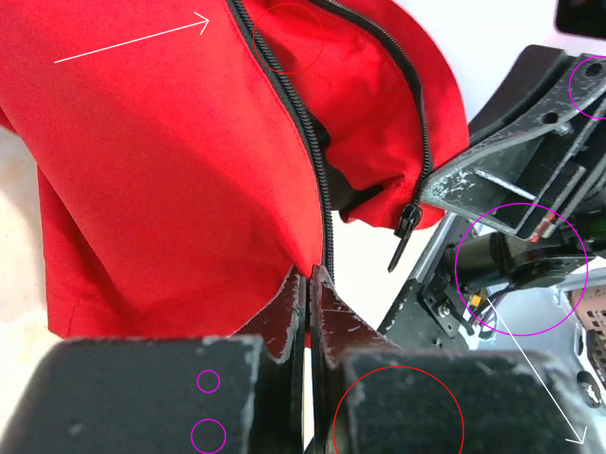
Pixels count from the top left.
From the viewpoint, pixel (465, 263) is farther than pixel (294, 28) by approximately 243 mm.
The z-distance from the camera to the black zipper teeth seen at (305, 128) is 137 mm.
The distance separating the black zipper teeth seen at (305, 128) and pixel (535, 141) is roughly 142 mm.
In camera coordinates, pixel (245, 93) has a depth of 127 mm.
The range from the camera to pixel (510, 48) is 579 mm.
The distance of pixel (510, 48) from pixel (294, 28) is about 529 mm.
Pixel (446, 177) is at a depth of 178 mm.
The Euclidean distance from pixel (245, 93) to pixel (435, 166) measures 100 mm.
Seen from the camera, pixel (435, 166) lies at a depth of 179 mm.
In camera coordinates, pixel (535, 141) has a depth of 201 mm.
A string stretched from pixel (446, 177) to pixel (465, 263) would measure 302 mm.
